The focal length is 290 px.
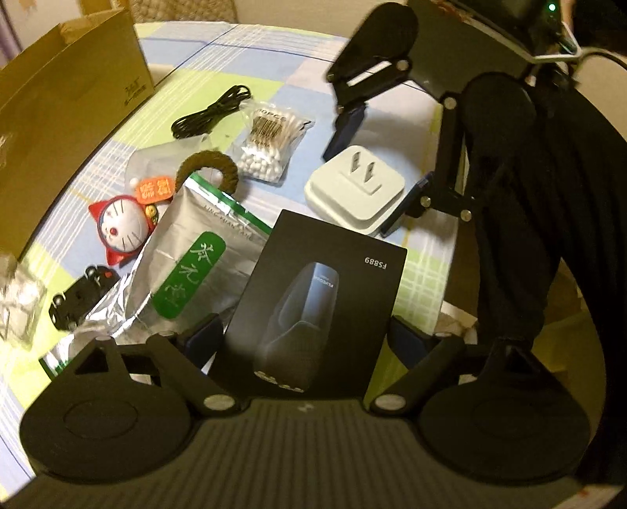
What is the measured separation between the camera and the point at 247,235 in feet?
0.65

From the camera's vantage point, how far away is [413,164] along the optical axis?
0.823 feet

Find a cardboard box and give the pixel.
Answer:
(59, 118)

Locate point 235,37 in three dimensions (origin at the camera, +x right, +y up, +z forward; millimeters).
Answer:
(-112, 336, 365)

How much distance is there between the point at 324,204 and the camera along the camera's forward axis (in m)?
0.21

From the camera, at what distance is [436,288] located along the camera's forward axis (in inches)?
7.88

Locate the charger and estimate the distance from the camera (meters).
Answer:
(355,192), 0.204 meters

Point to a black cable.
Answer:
(212, 114)

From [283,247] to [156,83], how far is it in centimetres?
32.8

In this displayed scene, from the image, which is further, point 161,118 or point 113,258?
point 161,118

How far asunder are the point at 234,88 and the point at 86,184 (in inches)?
7.47

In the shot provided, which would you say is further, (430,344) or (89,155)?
(89,155)

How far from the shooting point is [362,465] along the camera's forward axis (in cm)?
4.1

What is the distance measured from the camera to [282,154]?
23.6cm

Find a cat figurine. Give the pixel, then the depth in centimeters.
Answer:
(122,231), 17.7 centimeters

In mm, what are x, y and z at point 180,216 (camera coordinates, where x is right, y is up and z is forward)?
(-86, 22, 186)

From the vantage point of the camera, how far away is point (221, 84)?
30.5cm

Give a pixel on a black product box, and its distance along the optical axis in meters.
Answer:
[314,290], 0.153 meters

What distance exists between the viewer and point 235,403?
60 mm

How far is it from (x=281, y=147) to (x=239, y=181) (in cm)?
4.6

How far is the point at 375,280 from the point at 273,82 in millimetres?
268

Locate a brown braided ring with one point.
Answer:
(212, 168)

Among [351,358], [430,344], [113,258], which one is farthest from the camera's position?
[113,258]
